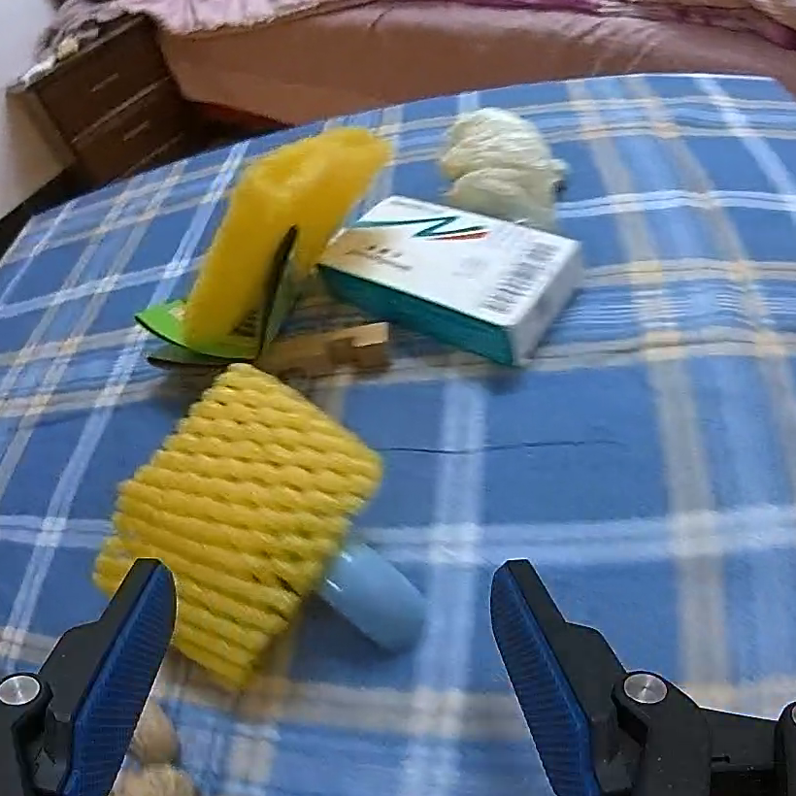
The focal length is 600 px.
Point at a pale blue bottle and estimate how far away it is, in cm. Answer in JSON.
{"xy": [375, 605], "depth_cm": 14.2}
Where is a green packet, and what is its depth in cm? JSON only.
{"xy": [169, 321], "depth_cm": 22.0}
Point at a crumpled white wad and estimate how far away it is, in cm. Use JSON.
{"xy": [498, 163], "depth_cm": 21.1}
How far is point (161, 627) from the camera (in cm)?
10.8
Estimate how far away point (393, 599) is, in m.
0.143
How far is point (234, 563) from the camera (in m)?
0.139
